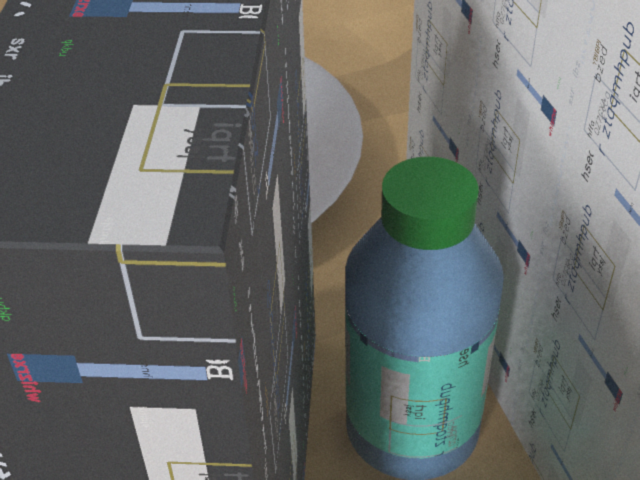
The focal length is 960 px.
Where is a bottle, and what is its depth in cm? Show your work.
Pixel: (420, 323)
Opposite edges: (345, 318), (497, 318)
Size in the image = 497 - 345 = 152 px
Physical size: about 5.1 cm
Depth = focal length * physical size / size in the image = 960 * 5.1 / 152 = 32.2 cm
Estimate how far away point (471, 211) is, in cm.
29.5
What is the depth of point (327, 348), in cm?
41.5
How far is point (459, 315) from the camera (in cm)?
30.7
